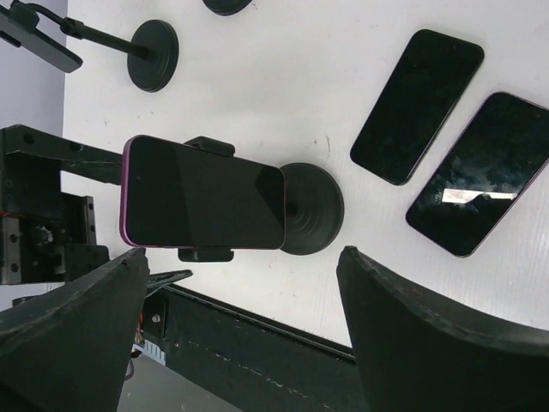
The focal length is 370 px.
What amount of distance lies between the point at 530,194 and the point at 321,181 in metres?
0.197

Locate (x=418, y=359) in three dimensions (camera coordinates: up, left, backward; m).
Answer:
(-0.034, -0.032, -0.084)

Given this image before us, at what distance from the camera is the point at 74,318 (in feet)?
0.263

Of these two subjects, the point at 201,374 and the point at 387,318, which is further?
the point at 201,374

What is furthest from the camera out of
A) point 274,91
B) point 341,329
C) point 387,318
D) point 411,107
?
point 274,91

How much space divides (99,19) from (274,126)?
459mm

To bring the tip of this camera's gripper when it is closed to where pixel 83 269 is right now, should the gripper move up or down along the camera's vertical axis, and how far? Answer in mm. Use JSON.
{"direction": "down", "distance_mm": 31}

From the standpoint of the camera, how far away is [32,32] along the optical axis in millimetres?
415

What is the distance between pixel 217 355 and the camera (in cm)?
53.7

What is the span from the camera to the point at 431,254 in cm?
38.2

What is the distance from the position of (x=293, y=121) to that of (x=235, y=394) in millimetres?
386

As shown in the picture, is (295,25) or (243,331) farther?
(243,331)

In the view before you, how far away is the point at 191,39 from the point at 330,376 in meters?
0.505

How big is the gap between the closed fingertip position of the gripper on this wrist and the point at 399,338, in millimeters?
71

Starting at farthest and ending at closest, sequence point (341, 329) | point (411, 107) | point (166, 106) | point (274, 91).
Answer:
point (166, 106), point (274, 91), point (341, 329), point (411, 107)

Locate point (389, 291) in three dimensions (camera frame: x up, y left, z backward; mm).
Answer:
(-23, -30, -100)

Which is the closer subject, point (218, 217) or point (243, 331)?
point (218, 217)

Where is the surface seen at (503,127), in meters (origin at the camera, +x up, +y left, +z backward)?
(0.069, -0.202, -0.341)

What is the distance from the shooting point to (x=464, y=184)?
36.0 centimetres

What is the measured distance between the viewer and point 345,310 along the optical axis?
5.64 inches

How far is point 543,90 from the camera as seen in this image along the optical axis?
0.332 m

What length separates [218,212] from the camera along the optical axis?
0.936 feet

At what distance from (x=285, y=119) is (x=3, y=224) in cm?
32.8

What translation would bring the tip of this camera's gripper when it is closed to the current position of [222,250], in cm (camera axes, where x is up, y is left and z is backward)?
(-1.5, 2.9, -13.7)

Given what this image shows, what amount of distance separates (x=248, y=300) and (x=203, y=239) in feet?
0.849

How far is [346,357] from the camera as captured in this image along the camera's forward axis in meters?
0.437

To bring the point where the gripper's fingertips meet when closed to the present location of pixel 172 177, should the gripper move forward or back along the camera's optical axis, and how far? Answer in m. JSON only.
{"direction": "forward", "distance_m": 0.106}
